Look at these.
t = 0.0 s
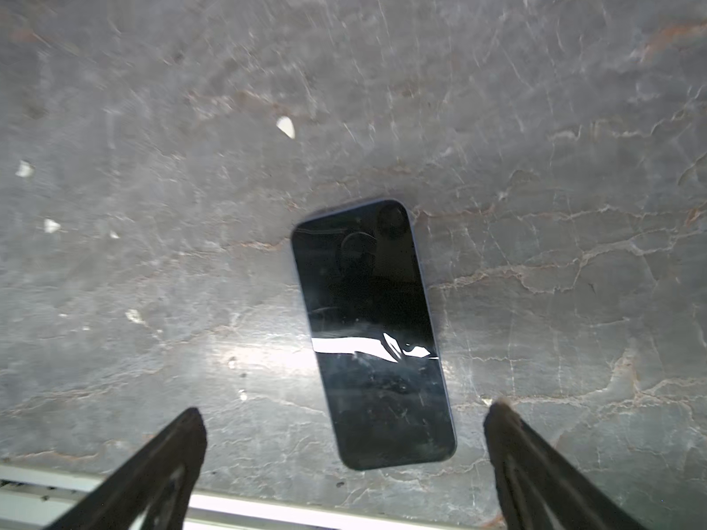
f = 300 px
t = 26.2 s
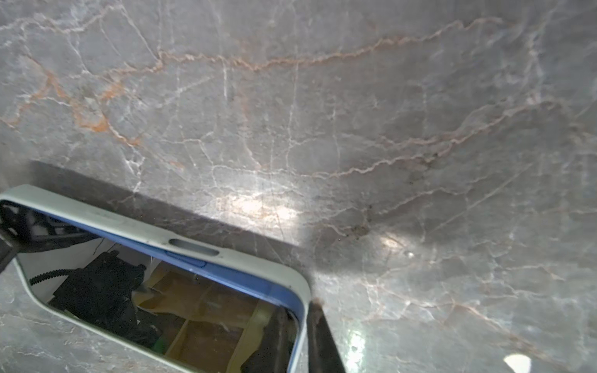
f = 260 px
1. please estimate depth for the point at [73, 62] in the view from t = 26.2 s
About 3.9 inches.
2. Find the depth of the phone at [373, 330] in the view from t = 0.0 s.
About 6.9 inches.
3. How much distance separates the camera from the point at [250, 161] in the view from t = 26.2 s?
About 3.9 inches.
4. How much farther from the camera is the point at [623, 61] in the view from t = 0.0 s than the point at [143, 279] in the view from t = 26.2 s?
1.0 inches.
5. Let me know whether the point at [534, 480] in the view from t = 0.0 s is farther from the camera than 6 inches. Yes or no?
No.
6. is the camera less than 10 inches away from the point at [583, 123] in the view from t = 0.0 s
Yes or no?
Yes.
